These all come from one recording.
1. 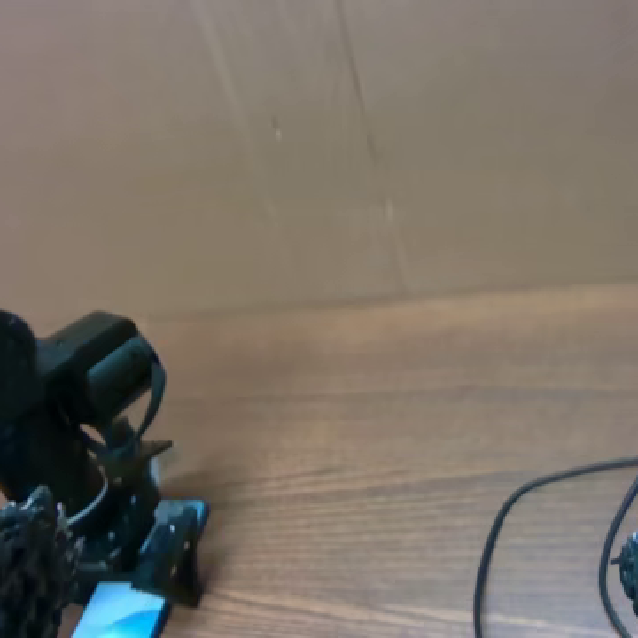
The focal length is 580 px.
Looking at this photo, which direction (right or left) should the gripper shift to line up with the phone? Left
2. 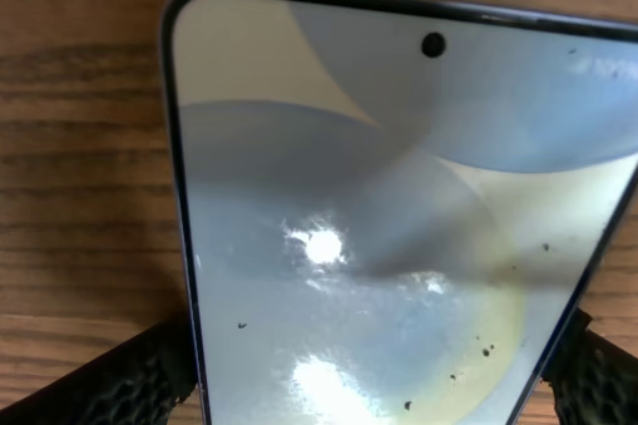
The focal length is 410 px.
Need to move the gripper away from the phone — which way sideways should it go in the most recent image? Left
